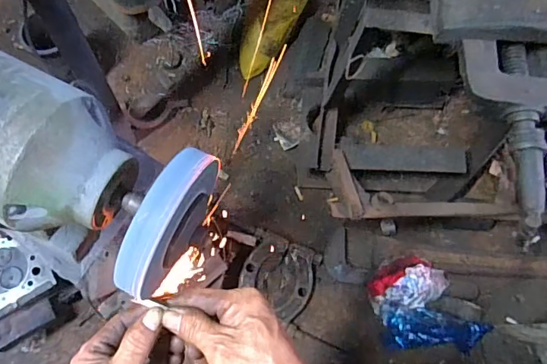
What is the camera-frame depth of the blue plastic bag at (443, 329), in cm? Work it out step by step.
Edges: (381, 322), (492, 328)
Real span across the view ≈ 28.0 cm
Span in the image = √((492 − 381)² + (328 − 322)²) = 111 px
Focal length ≈ 460 px
Distance from the camera = focal length × real span / span in the image = 460 × 28.0 / 111 = 116.0 cm
